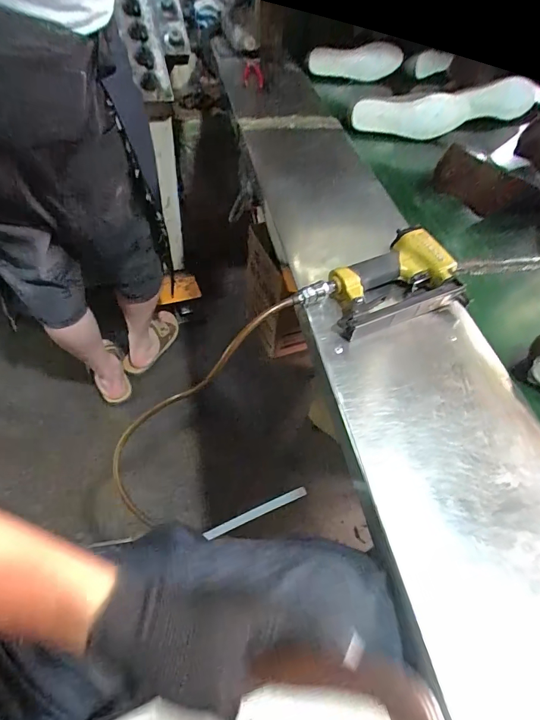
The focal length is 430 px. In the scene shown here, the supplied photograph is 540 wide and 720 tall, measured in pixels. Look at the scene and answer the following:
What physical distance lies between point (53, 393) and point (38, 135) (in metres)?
0.92

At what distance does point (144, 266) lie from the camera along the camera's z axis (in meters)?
1.03

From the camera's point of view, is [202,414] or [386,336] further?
[202,414]

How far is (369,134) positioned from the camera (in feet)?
3.33

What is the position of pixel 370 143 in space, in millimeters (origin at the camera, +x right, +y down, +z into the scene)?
(248, -537, 1055)

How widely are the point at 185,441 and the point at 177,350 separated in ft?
1.21

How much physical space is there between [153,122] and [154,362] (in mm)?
705

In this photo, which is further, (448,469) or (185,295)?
(185,295)

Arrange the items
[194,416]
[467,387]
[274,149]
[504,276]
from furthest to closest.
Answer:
[194,416] > [274,149] > [504,276] > [467,387]

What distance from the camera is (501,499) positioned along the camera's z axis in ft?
1.37

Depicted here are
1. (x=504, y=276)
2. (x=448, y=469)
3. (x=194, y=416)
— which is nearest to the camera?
(x=448, y=469)

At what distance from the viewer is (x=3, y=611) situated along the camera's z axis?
260 millimetres

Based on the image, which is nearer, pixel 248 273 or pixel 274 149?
pixel 274 149

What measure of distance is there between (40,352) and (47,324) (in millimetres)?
447

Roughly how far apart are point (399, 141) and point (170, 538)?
103.4cm

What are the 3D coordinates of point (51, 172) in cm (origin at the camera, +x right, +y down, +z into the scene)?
(-36.7, -31.5, 71.4)

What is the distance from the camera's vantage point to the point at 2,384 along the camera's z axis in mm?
1363

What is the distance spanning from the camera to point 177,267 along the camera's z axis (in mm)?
1608

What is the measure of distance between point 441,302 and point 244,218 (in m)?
1.04

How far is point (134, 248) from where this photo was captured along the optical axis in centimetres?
95.3

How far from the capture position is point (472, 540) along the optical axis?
394 millimetres

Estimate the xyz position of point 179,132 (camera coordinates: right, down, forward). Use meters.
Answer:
(-0.284, -0.712, 1.332)

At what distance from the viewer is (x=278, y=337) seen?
1.38 meters
